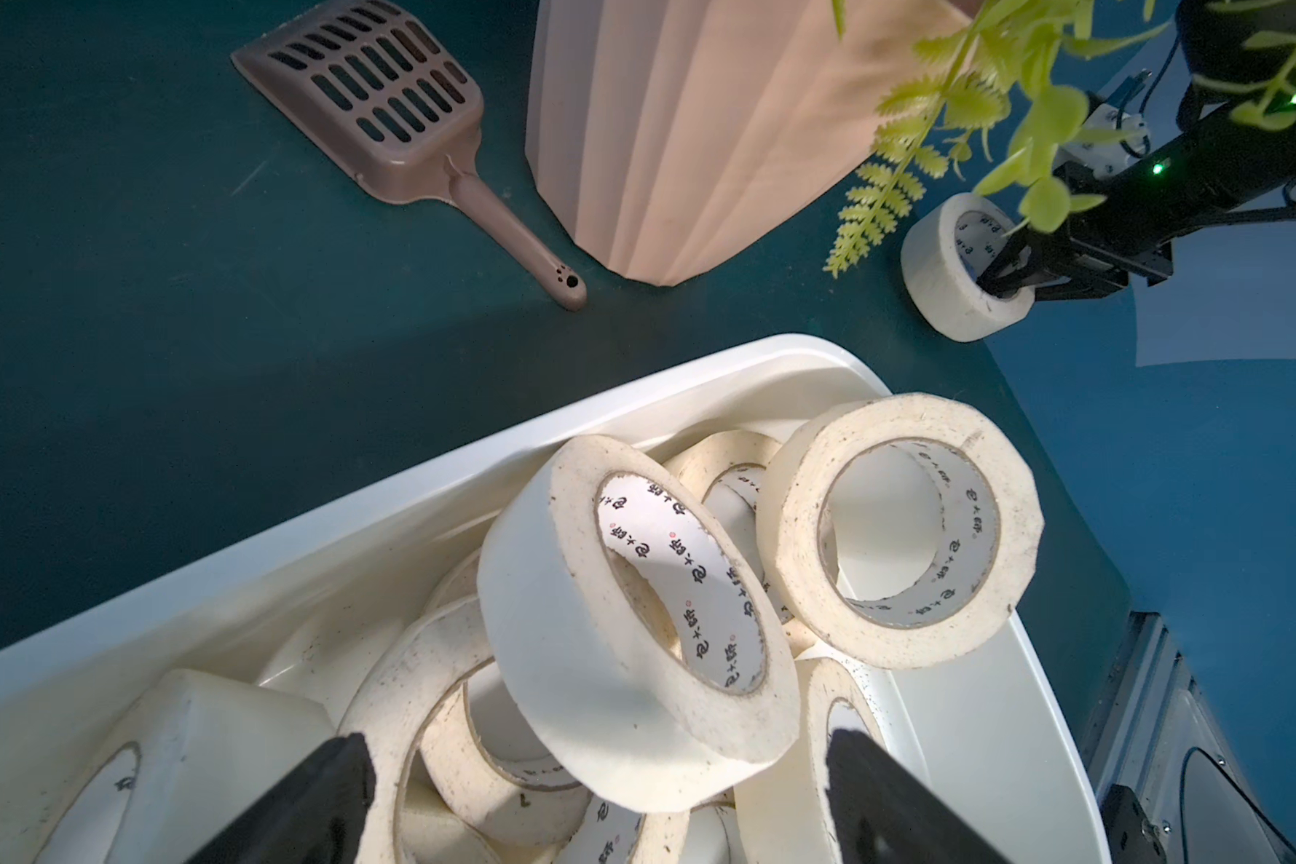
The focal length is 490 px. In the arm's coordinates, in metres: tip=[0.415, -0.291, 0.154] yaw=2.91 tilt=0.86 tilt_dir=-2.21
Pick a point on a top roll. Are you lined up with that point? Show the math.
Top roll: at (942, 611)
Going straight down, the gripper lands at: (559, 702)
Error right in the picture ≈ 0.191 m
Error up in the picture ≈ 0.019 m
Picture right, in the arm's axes = (cos(yaw), sin(yaw)) = (cos(2.91), sin(2.91)) = (-0.973, 0.230)
Picture up, in the arm's axes = (-sin(yaw), cos(yaw)) = (-0.230, -0.973)
Move = error right × picture right + error up × picture up = 0.191 × (-0.973, 0.230) + 0.019 × (-0.230, -0.973) = (-0.190, 0.025) m
Target = tip + move = (0.415, -0.291) + (-0.190, 0.025) = (0.225, -0.266) m
Length of the move = √((-0.190)² + 0.025²) = 0.192 m
Lined up (within 0.02 m)? 0.192 ≥ 0.02, so no
